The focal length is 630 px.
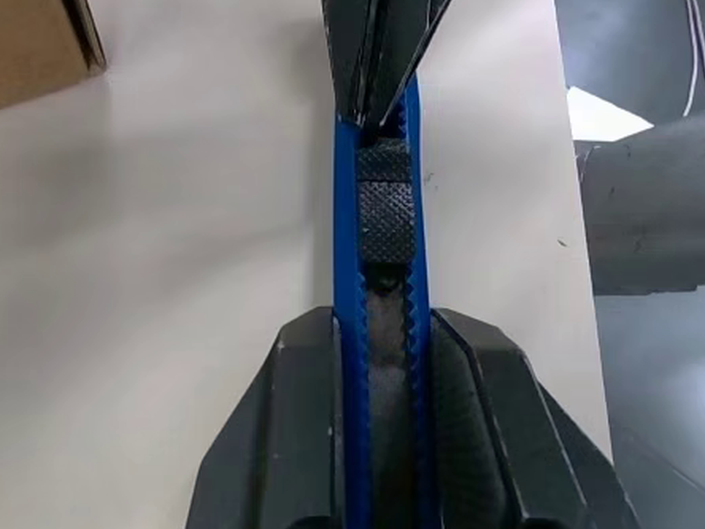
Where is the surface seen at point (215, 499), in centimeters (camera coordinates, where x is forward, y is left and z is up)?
(6.2, 1.4, -2.4)

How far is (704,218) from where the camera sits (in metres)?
0.271

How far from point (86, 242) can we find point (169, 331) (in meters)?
0.023

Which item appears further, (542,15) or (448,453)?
(542,15)

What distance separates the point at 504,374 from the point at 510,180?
0.070m

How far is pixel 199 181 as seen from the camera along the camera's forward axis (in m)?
0.118

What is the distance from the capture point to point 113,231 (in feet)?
0.365

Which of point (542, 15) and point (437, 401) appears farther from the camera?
point (542, 15)

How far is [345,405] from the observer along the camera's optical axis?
88 millimetres

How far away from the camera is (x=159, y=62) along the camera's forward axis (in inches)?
5.03

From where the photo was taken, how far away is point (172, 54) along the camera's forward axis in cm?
12.9

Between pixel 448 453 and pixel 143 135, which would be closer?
pixel 448 453

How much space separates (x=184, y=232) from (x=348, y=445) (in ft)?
0.167

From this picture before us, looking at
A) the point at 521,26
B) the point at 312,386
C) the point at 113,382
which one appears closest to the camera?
the point at 312,386

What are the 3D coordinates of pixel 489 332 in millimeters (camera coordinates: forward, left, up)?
(86, -19, -9)

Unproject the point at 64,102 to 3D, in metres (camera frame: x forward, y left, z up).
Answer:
(0.122, 0.057, 0.032)

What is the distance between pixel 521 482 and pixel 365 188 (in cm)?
6.0

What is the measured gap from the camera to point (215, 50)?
0.130 meters

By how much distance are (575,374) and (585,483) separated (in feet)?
0.194

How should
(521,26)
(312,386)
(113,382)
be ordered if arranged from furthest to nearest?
(521,26) > (113,382) > (312,386)

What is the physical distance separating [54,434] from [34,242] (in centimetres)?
3.5

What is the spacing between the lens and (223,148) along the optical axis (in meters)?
0.121

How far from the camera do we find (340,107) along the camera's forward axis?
0.112m
